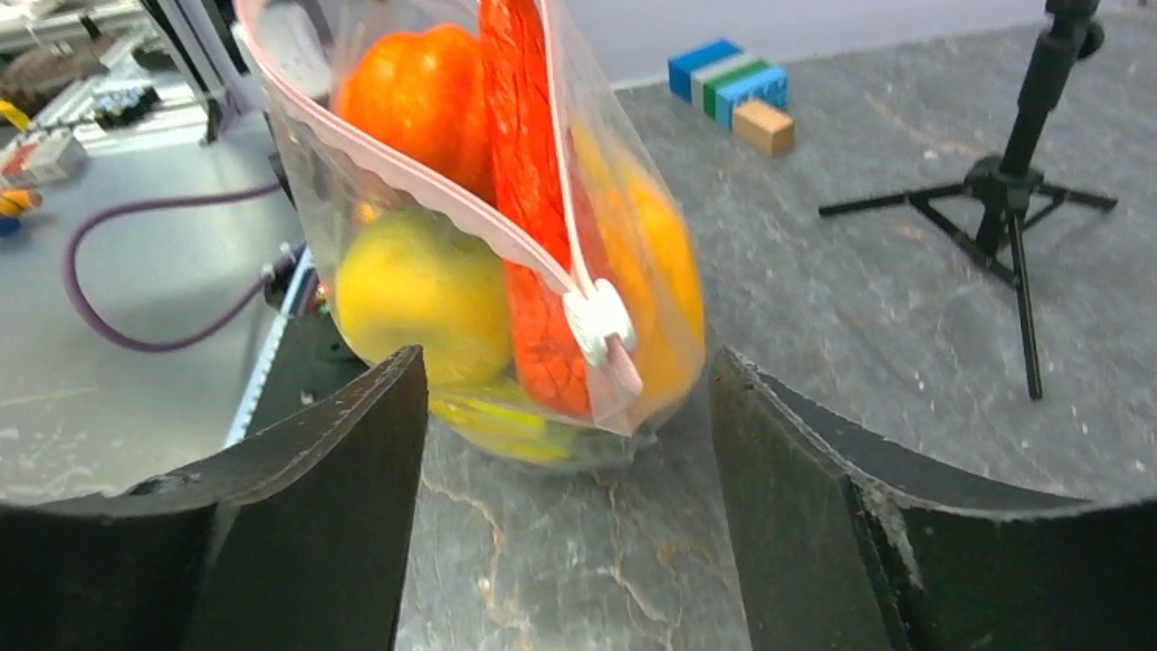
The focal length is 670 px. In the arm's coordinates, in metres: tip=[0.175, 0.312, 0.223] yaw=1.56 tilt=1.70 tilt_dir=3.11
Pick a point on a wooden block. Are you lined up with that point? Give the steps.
Wooden block: at (762, 124)
Going straight down, the gripper lands: below the picture
Error right in the picture ≈ 0.132 m
Error up in the picture ≈ 0.385 m
Picture right, in the arm's axes = (cos(yaw), sin(yaw)) = (cos(1.56), sin(1.56)) = (0.011, 1.000)
Picture up, in the arm's axes = (-sin(yaw), cos(yaw)) = (-1.000, 0.011)
Move = error right × picture right + error up × picture up = 0.132 × (0.011, 1.000) + 0.385 × (-1.000, 0.011) = (-0.384, 0.136) m
Goal = tip + move = (0.175, 0.312) + (-0.384, 0.136) = (-0.209, 0.448) m
Length of the move = √((-0.384)² + 0.136²) = 0.407 m
Lined up (within 0.02 m)? 0.407 ≥ 0.02, so no
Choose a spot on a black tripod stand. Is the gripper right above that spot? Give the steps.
Black tripod stand: at (1004, 182)
Going straight down, the gripper lands: below the picture
Error right in the picture ≈ 0.231 m
Error up in the picture ≈ 0.217 m
Picture right, in the arm's axes = (cos(yaw), sin(yaw)) = (cos(1.56), sin(1.56)) = (0.011, 1.000)
Picture up, in the arm's axes = (-sin(yaw), cos(yaw)) = (-1.000, 0.011)
Move = error right × picture right + error up × picture up = 0.231 × (0.011, 1.000) + 0.217 × (-1.000, 0.011) = (-0.214, 0.233) m
Goal = tip + move = (0.175, 0.312) + (-0.214, 0.233) = (-0.039, 0.545) m
Length of the move = √((-0.214)² + 0.233²) = 0.316 m
Lined up (within 0.02 m)? 0.316 ≥ 0.02, so no
